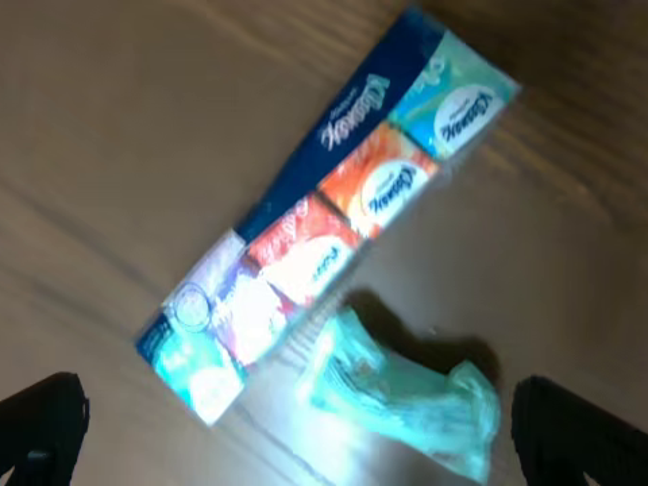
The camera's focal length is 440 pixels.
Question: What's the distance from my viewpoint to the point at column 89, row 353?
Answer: 351 mm

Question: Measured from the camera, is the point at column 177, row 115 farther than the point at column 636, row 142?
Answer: Yes

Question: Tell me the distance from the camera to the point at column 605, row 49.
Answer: 262 mm

